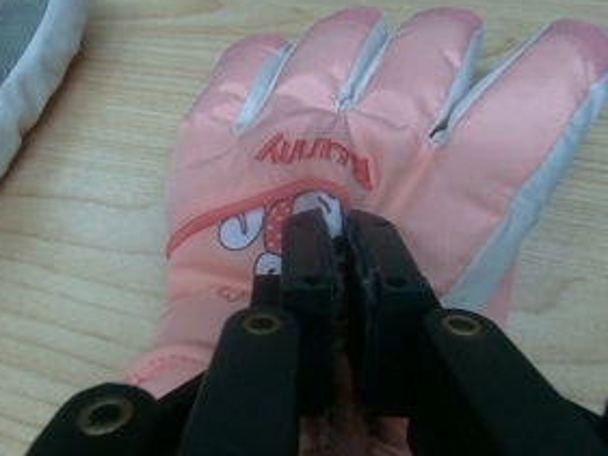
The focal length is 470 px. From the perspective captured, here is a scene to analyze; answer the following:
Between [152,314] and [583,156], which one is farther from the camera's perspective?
[583,156]

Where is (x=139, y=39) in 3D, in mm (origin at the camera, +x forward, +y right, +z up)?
(182, -65, 74)

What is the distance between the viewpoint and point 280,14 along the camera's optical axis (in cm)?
19.0

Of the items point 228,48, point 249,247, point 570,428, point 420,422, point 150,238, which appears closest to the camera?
point 570,428

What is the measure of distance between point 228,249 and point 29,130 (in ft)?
0.32

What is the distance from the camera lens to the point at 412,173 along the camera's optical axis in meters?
0.13

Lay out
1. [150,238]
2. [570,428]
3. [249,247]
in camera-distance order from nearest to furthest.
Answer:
[570,428] → [249,247] → [150,238]

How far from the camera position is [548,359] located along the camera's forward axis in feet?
0.45

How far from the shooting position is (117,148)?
0.16m

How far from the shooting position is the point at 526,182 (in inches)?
4.56

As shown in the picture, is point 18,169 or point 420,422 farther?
point 18,169

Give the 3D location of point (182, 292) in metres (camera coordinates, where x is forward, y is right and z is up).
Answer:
(0.119, -0.031, -0.017)

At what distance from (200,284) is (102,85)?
99mm

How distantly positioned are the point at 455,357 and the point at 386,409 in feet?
0.07

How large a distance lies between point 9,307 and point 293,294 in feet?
0.35

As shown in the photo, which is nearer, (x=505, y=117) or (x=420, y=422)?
(x=420, y=422)

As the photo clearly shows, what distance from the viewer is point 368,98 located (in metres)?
0.14

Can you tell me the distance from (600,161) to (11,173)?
201mm

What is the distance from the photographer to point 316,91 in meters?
0.14

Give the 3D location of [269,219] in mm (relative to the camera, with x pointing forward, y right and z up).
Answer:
(124, -9, 2)

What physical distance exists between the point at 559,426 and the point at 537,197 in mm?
79

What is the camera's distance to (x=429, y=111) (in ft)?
0.43

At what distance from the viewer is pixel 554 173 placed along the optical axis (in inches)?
4.65
